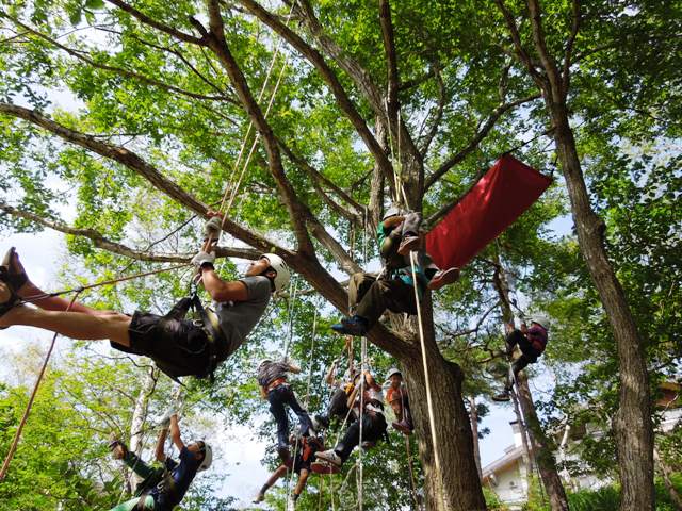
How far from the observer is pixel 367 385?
19.4 feet

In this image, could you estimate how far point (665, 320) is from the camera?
6.15 meters

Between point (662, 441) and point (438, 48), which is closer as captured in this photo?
point (438, 48)

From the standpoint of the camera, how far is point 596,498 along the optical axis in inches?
392

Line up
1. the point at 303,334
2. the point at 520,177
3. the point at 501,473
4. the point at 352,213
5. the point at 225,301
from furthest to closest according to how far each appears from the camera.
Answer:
the point at 501,473 → the point at 303,334 → the point at 352,213 → the point at 520,177 → the point at 225,301

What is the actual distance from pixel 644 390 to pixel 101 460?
1154cm

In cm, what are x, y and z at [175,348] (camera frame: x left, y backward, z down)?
(93, -255, 52)

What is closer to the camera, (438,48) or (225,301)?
(225,301)

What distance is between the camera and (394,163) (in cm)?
482

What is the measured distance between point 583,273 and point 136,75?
6.84m

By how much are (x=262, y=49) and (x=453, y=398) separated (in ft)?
19.5

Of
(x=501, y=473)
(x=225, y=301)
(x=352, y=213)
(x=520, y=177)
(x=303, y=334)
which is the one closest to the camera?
(x=225, y=301)

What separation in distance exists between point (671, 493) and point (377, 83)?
1176 centimetres

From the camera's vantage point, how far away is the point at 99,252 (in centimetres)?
696

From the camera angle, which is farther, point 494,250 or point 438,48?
point 494,250

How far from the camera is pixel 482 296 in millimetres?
10227

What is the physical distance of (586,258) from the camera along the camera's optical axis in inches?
181

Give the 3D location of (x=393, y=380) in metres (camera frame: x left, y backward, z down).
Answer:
(-0.72, -6.22, 1.70)

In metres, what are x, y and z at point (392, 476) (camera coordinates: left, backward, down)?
(-1.11, -9.80, 4.74)

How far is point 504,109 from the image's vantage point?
6254 millimetres

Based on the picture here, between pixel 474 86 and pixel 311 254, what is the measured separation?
13.7 ft

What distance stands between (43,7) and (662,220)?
299 inches

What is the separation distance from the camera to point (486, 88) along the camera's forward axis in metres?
6.91
